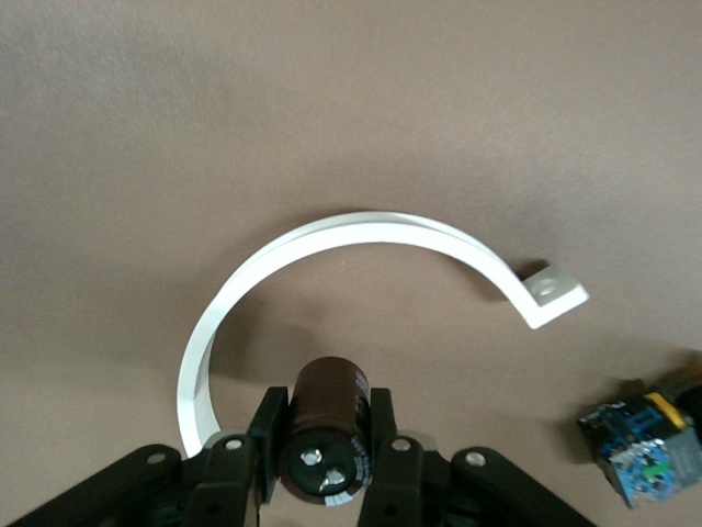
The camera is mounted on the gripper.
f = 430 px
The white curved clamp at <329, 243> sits 15.5 cm from the camera.
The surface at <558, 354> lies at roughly 20.1 cm from the camera.
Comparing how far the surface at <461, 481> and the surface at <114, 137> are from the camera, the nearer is the surface at <461, 481>.
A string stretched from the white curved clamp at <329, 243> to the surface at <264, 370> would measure 7.4 cm.
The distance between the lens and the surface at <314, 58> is 15.6 cm.
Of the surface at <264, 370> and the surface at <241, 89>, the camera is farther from the surface at <264, 370>.
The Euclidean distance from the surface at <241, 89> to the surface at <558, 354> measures 18.1 cm.
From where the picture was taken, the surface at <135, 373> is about 18.9 cm away.
